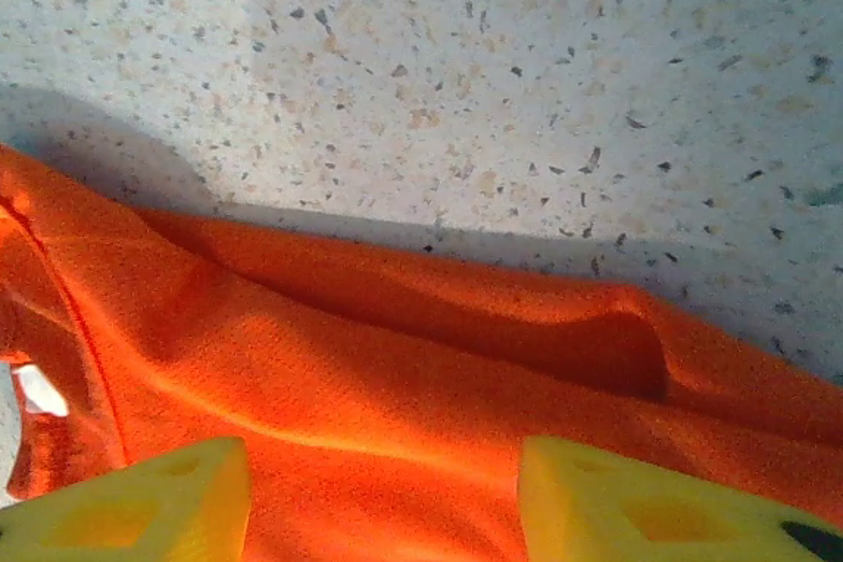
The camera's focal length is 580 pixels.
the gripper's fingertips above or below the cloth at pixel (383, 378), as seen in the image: below
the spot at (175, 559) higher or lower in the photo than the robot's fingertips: lower
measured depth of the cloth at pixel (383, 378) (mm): 123
